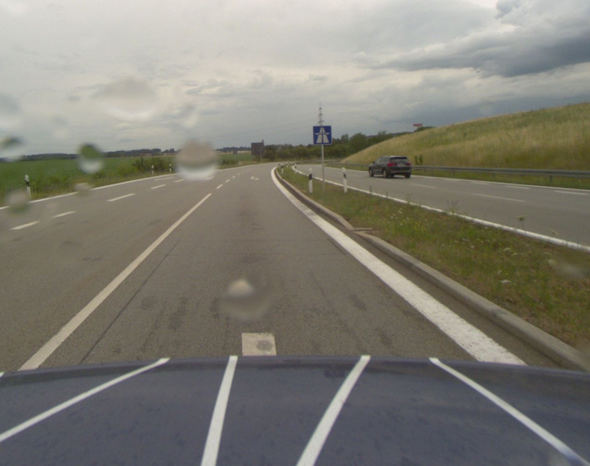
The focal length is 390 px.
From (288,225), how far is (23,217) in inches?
314

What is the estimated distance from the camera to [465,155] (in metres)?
36.7

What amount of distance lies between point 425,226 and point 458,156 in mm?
31851

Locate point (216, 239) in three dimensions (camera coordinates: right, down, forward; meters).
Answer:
(-1.65, 0.12, 7.96)

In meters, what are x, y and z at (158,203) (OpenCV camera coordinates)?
(-5.03, -1.02, 13.73)

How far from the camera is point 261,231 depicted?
8.83 m

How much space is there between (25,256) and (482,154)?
34976 mm

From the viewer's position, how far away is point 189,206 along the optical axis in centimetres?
1314

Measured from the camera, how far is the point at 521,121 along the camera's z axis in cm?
4587

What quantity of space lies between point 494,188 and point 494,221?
11.6m

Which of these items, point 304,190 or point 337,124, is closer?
point 337,124

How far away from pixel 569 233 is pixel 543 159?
2244 centimetres

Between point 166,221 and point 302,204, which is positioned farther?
point 302,204

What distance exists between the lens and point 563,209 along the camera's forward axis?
1296 centimetres

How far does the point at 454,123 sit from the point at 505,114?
268 inches

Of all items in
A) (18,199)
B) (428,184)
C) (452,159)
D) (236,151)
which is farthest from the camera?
(236,151)

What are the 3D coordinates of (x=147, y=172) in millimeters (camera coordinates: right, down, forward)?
(-14532, -5716, 36140)

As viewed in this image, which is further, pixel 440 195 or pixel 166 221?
pixel 440 195

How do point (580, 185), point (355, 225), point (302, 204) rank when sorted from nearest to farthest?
point (355, 225) < point (302, 204) < point (580, 185)

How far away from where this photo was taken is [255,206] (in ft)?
43.6

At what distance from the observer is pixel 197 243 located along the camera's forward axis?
758 centimetres

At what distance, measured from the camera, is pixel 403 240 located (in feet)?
25.9

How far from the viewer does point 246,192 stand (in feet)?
60.8
